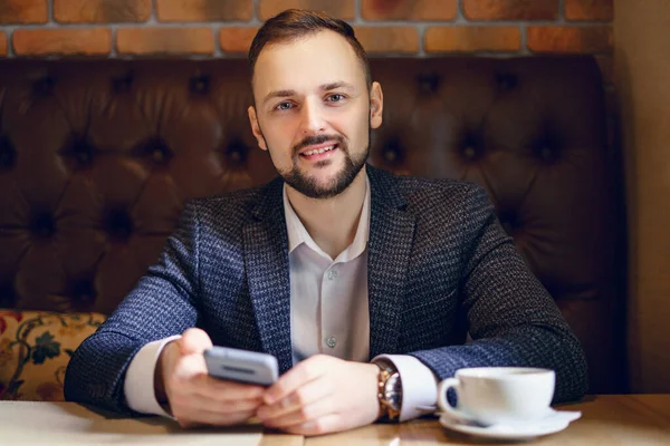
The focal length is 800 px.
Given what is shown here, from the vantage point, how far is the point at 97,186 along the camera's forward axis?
1.43m

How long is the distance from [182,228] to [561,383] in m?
0.60

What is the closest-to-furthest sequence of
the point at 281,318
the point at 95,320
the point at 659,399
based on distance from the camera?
the point at 659,399 → the point at 281,318 → the point at 95,320

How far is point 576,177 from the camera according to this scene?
1.38 m

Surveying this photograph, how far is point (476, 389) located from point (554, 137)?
786 millimetres

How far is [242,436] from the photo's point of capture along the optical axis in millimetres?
762

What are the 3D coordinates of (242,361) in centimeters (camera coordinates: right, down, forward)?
(-8, 13, 73)

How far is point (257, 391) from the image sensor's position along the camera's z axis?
0.78 metres

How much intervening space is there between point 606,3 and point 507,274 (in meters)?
0.75

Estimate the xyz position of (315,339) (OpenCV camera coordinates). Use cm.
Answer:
(-3, 17, 119)

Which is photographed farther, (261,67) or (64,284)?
(64,284)

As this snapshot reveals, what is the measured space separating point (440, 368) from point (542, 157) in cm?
66

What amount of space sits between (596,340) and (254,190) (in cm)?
63

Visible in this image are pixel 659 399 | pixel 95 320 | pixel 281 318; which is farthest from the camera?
pixel 95 320

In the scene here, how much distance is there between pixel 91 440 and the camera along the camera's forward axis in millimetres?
752

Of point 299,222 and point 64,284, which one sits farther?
point 64,284

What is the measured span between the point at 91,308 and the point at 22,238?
18cm

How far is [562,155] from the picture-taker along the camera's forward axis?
1396mm

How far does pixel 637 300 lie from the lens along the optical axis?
1371mm

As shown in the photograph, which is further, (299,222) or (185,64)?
(185,64)

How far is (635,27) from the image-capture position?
1.40 m

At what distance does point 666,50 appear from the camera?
4.08ft

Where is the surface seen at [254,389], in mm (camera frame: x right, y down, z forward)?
(-79, 164, 784)
